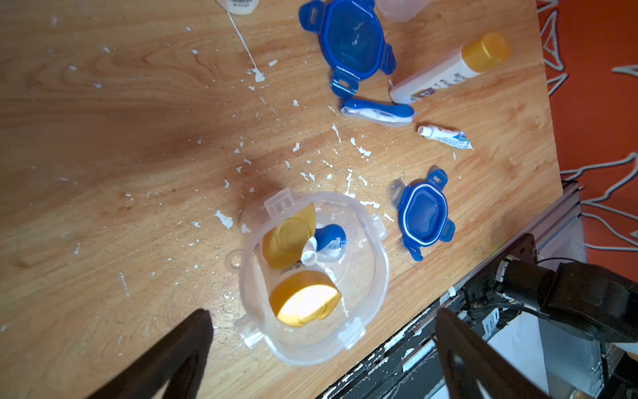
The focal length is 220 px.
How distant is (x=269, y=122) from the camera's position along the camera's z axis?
0.234 meters

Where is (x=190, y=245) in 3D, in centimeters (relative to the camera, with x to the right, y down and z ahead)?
(-12.4, 4.6, 21.0)

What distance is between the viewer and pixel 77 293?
18.0 cm

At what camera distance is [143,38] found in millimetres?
190

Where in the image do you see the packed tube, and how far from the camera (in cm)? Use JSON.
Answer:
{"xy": [309, 257], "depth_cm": 13.5}

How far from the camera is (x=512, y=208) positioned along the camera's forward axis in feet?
1.338

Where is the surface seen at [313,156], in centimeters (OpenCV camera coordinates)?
(-1.0, -3.9, 25.5)

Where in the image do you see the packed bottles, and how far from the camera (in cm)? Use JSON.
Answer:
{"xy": [303, 304], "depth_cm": 12.6}

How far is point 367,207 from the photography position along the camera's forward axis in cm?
28.6

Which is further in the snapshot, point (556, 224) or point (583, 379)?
point (583, 379)

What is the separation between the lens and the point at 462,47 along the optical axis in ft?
0.660

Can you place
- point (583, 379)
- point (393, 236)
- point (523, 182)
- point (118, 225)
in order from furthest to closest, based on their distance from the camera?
1. point (583, 379)
2. point (523, 182)
3. point (393, 236)
4. point (118, 225)

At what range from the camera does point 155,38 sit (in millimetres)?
193

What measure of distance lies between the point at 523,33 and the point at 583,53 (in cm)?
15.3

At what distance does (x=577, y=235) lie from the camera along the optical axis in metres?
0.515

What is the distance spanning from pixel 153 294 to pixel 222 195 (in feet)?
0.329

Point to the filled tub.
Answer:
[376,276]

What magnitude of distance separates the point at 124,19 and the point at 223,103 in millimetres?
92

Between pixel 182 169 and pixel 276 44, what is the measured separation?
0.496 feet

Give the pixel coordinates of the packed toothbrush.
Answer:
(329,238)

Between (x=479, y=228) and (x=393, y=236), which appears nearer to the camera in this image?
(x=393, y=236)
